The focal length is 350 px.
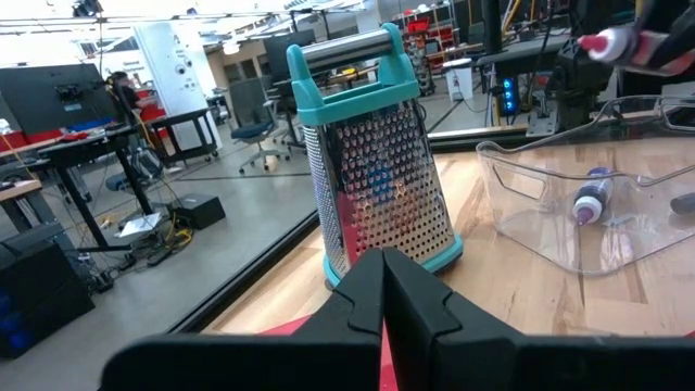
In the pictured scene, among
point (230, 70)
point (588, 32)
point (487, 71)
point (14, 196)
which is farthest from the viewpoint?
point (230, 70)

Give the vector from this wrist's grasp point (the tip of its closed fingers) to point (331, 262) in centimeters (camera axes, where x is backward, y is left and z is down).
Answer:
(-26.8, 3.0, 4.9)

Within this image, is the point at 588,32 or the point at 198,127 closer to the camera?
the point at 588,32

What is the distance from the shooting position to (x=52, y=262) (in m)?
2.09

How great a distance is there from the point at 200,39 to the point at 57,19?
1588 millimetres

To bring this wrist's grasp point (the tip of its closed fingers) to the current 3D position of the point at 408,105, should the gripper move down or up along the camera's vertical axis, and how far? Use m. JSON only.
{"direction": "up", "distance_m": 0.105}

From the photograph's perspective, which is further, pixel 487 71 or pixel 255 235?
pixel 255 235

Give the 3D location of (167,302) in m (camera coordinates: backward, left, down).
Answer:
(-2.052, 1.073, 0.610)

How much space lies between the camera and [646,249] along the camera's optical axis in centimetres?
33.7

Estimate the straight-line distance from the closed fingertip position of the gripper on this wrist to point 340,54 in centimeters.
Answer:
25.9

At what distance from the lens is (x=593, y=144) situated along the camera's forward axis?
60.6cm

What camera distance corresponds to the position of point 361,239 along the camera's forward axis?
0.34 meters

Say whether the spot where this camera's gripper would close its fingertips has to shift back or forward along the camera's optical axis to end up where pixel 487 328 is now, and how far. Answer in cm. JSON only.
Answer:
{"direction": "back", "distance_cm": 5.0}

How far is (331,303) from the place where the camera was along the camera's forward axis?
0.226 ft

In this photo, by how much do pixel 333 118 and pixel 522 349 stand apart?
282 millimetres

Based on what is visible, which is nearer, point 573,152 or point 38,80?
point 573,152

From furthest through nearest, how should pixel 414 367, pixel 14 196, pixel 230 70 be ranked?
pixel 230 70, pixel 14 196, pixel 414 367

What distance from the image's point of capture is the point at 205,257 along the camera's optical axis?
2.47 meters

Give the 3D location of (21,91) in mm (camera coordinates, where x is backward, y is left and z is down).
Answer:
(-2120, 2004, -650)

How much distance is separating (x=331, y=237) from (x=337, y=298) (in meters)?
0.29

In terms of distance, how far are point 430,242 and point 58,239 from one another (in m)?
2.85

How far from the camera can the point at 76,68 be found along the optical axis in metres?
2.43

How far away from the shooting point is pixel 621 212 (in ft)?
1.29

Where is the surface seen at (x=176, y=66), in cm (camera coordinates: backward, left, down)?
(-459.8, 229.1, -173.7)

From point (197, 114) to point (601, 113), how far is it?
15.511 feet

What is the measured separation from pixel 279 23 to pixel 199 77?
1.39 meters

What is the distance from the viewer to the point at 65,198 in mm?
2723
